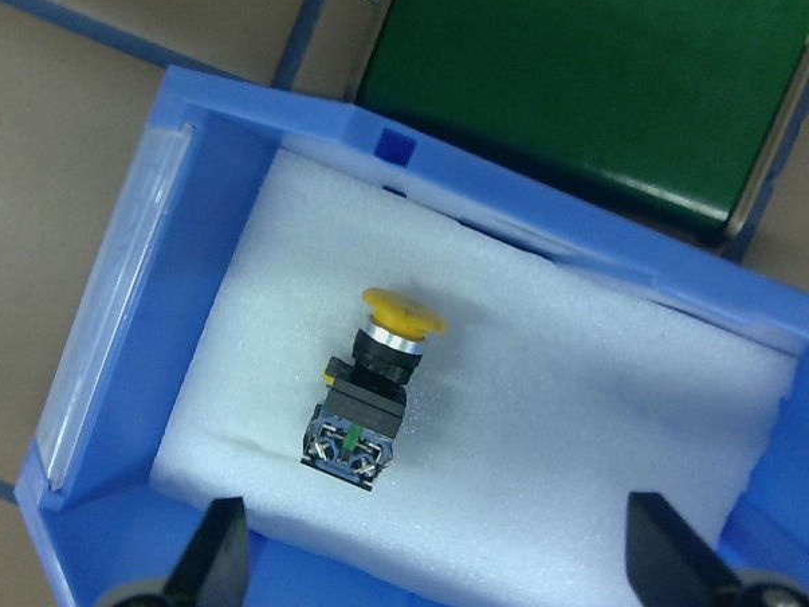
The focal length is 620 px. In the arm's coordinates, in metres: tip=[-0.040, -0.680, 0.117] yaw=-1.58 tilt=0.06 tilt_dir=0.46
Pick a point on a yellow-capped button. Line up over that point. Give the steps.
Yellow-capped button: pixel (399, 314)
Where the gripper would land: (419, 396)
Gap right in the image ~ -0.008 m
Gap up in the image ~ 0.040 m
Image right, in the arm's axes = (cos(yaw), sin(yaw)) = (cos(-1.58), sin(-1.58)) = (-0.009, -1.000)
Image up, in the arm's axes = (-sin(yaw), cos(yaw)) = (1.000, -0.009)
Move = gap right * image right + gap up * image up = -0.008 * (-0.009, -1.000) + 0.040 * (1.000, -0.009) = (0.040, 0.008) m
New position = tip + move = (-0.040, -0.680) + (0.040, 0.008) = (0.000, -0.672) m
Distance to move = sqrt(0.040**2 + 0.008**2) = 0.041 m
Already lined up (within 0.02 m)? 0.041 >= 0.02, so no
